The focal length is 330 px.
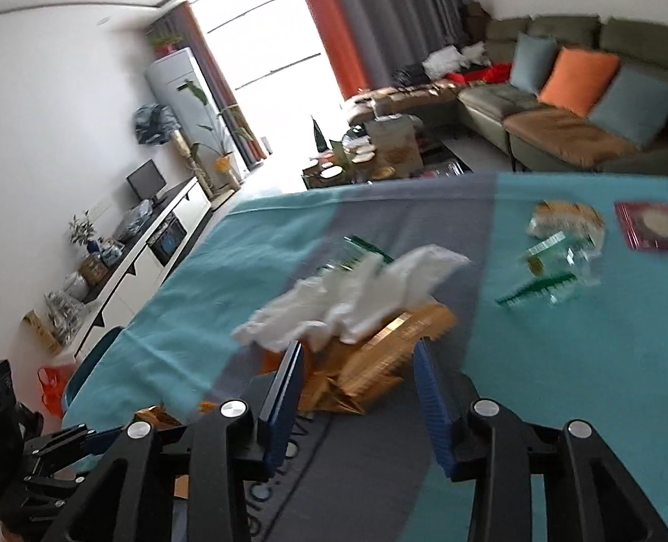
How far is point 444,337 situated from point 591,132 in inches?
55.81

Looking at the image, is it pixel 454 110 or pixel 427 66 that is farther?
pixel 427 66

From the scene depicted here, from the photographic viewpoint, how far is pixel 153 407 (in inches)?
8.40

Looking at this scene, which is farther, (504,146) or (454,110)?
(454,110)

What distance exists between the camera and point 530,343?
0.533 ft

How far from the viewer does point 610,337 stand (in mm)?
139

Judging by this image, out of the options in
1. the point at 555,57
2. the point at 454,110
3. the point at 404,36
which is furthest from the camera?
the point at 404,36

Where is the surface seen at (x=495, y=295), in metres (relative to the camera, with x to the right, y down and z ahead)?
(0.107, 0.017, 0.197)

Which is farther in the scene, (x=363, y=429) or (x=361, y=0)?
(x=361, y=0)

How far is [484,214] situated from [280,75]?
3933mm

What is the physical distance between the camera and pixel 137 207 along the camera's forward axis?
227.7 centimetres

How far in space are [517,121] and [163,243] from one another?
2.39 m

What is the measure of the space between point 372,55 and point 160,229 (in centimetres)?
282.5

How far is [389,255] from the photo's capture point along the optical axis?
10.64 inches

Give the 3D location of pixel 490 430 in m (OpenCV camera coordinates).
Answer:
(0.037, 0.039, 0.066)

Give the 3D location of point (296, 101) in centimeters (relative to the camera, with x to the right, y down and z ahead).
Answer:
(-48.4, -205.3, 356.1)

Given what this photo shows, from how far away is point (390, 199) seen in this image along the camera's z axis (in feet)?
1.08

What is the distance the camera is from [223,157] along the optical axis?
321.4 cm

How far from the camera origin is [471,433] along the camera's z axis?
7.0cm

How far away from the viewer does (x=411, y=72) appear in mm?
2518

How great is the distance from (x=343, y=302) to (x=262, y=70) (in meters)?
4.02

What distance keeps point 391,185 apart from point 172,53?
367.0 cm

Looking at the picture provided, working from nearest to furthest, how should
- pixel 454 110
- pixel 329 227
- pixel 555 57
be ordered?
pixel 329 227
pixel 555 57
pixel 454 110
